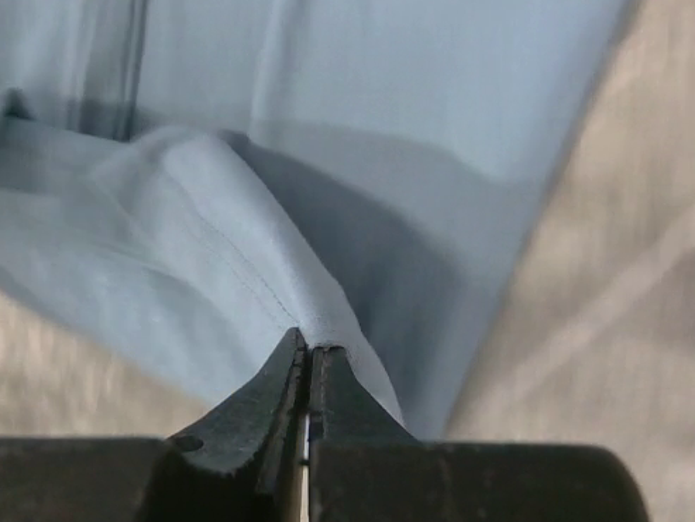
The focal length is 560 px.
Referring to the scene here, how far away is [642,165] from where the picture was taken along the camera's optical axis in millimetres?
175

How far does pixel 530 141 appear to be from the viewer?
0.186 meters

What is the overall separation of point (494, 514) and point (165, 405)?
0.292 m

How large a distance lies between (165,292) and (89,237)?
0.150 feet

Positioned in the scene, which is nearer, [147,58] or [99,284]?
[147,58]

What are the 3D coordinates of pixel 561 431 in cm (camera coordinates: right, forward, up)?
(8.0, 20.8, -6.4)

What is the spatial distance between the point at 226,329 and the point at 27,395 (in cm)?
19.5

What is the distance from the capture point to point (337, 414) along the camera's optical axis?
0.087 metres

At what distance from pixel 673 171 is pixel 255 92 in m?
0.151

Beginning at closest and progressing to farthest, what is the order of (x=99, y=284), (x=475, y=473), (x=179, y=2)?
(x=475, y=473)
(x=179, y=2)
(x=99, y=284)

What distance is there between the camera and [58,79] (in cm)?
25.7

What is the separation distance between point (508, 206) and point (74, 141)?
191 mm

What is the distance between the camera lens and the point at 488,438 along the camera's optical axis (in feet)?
0.726

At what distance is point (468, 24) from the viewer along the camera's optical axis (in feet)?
0.603

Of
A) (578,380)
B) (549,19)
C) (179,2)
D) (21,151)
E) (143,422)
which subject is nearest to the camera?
(549,19)

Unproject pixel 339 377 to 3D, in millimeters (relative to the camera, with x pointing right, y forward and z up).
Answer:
(-2, 105, -22)

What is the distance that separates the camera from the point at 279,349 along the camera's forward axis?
124mm

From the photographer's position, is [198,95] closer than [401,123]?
No

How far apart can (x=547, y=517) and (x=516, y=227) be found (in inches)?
6.80

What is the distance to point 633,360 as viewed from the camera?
0.191 meters

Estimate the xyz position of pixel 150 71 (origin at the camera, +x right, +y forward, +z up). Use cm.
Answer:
(-8.6, 24.0, 8.3)

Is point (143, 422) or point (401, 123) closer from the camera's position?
point (401, 123)

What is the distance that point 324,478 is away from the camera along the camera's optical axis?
1.27 inches
